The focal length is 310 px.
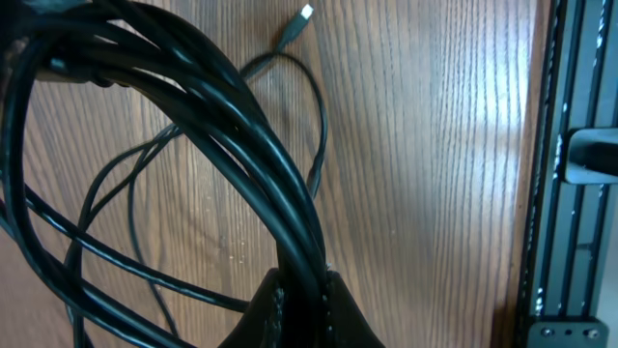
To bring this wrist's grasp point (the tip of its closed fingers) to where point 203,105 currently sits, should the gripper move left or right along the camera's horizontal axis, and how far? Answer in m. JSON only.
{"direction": "left", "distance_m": 0.025}

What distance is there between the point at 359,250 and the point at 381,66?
0.571ft

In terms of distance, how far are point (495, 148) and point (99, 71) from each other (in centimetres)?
30.2

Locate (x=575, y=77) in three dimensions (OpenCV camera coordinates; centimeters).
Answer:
(21.4, -7.8, 25.1)

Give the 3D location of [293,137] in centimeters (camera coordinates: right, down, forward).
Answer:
(-1.6, -3.4, 29.0)

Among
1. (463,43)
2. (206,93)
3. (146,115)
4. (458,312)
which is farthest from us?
(458,312)

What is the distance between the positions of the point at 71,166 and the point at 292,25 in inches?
9.98

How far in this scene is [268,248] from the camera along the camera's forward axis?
12.36 inches

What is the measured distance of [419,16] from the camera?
10.40 inches

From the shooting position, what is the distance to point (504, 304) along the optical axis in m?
0.314

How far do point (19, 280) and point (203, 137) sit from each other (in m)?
0.407

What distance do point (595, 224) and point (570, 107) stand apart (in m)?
0.109

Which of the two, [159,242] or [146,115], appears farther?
[159,242]

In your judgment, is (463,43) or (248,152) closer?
(248,152)

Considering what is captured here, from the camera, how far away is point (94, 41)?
0.076m

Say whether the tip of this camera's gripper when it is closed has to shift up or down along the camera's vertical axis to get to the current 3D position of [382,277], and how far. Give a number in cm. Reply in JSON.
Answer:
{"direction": "down", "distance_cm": 7.0}

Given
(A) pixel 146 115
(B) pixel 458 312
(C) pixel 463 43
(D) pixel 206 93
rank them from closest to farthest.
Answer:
(D) pixel 206 93 < (C) pixel 463 43 < (A) pixel 146 115 < (B) pixel 458 312

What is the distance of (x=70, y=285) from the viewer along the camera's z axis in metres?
0.098

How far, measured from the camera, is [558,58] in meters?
0.251

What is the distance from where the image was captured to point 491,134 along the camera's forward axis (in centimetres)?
28.1

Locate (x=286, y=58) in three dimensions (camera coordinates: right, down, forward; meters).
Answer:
(-0.021, -0.102, 0.277)

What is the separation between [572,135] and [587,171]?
3.4 centimetres

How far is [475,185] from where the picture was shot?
29.1cm

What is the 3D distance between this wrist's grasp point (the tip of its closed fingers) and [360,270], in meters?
0.233

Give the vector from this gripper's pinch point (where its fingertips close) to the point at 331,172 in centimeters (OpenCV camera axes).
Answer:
(2.1, -3.5, 20.0)

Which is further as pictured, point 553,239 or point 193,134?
point 553,239

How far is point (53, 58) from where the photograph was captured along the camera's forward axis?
79 mm
